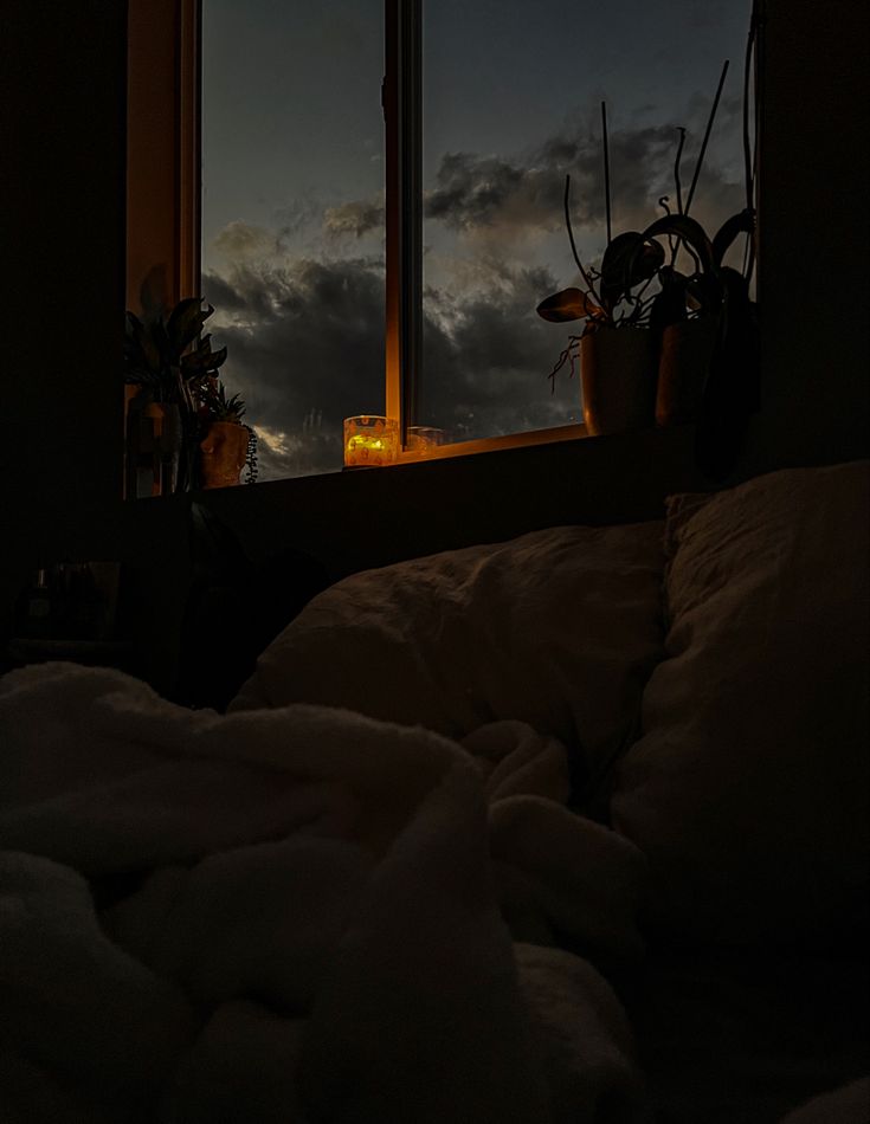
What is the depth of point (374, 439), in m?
1.973
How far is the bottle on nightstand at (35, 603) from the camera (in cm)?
203.9
